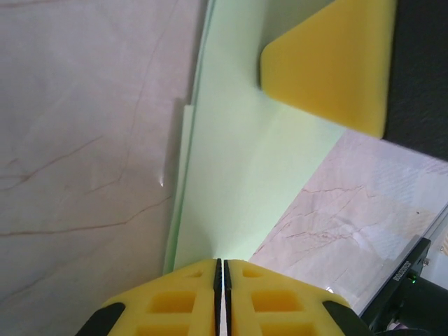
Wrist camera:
Please estimate the fingertips' distance from the folded paper at (239, 161). [centimetres] Roughly is fine. Leave out the unit.
4
